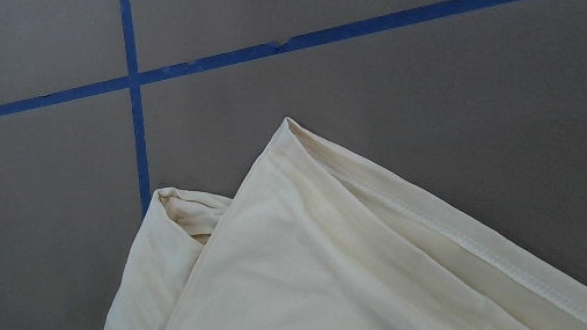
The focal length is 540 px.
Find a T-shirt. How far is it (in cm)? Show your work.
Position in the image: (331, 299)
Edges: (123, 275), (565, 275)
Size in the image = 565 - 123 = 442 px
Real size ≈ 31.5 cm
Distance from the camera = focal length * real size / size in the image = 540 * 31.5 / 442 = 38.5 cm
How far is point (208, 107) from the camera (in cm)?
40.8
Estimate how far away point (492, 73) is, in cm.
33.4
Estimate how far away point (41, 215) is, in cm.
47.1
